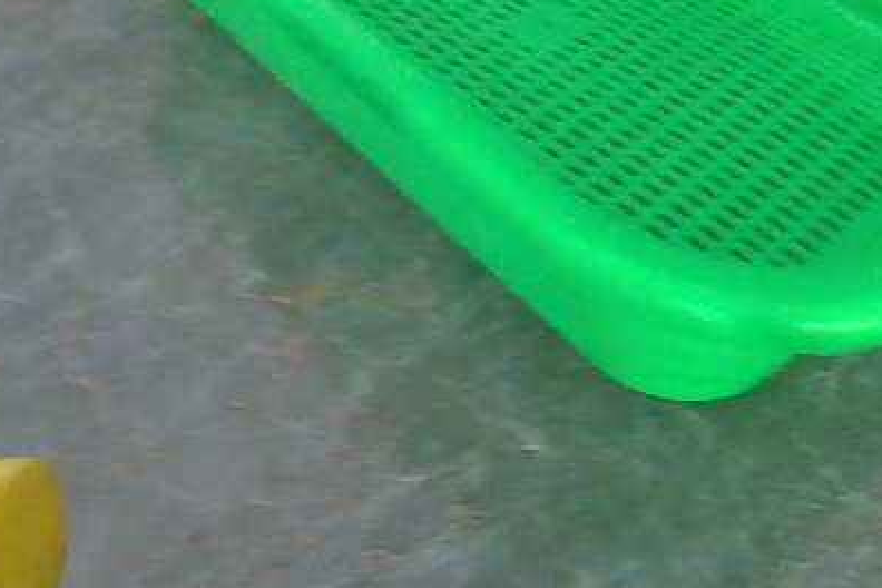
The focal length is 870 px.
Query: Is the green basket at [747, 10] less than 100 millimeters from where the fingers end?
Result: Nope.
